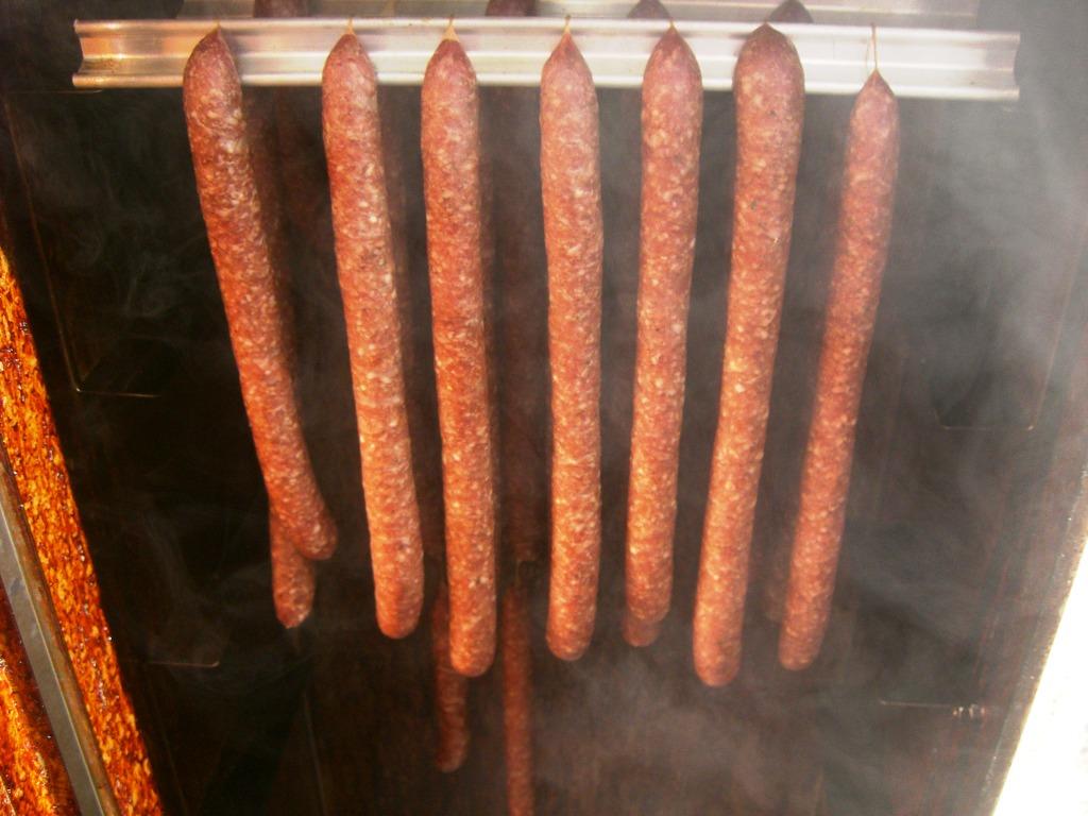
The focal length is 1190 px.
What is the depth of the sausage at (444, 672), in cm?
115.8
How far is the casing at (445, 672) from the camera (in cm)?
115.8
